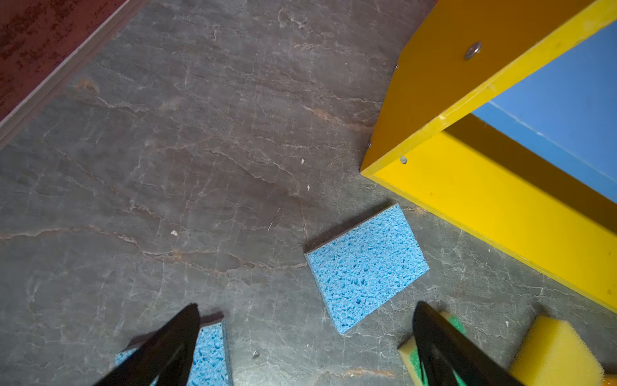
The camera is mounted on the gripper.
What's the planar correction from the current tool axis to the yellow sponge at column 556, row 359 in centimetres? A rough figure will do. Number only. Count left and down as positive. -27, 17
How much left-right adjustment before the fingers are lined up with the blue sponge at column 371, row 261 in centimetres? A rough figure will do. Number only. Use signs: + is left. -7
Tell me how much farther the gripper must advance to line up with the yellow sponge at column 556, row 359. I need it in centimetres. A rough figure will do. Number only. 7
